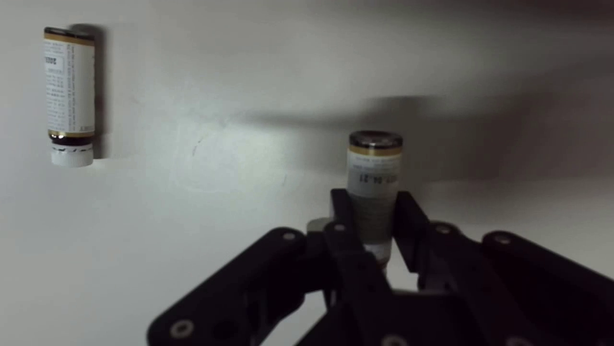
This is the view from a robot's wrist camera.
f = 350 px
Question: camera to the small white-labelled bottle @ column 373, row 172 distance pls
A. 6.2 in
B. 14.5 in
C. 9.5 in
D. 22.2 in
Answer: A.

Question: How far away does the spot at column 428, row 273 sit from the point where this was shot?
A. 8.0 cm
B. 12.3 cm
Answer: B.

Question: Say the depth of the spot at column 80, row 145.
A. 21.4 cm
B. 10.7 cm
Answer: A.

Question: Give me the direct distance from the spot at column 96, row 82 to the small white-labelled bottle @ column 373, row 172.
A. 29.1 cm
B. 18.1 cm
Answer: B.

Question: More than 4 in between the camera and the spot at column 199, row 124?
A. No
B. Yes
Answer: B.

